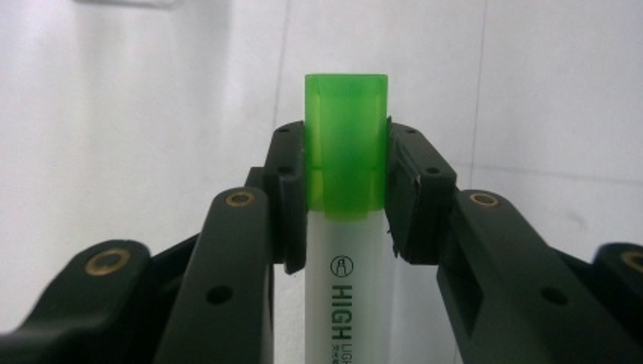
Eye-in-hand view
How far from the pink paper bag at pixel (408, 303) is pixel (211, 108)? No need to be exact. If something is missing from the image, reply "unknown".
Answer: unknown
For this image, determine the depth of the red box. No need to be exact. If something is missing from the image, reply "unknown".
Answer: unknown
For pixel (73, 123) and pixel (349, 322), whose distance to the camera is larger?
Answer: pixel (73, 123)
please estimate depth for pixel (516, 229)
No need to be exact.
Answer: about 7 centimeters
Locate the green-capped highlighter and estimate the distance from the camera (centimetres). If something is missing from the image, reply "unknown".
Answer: (346, 228), 11 centimeters
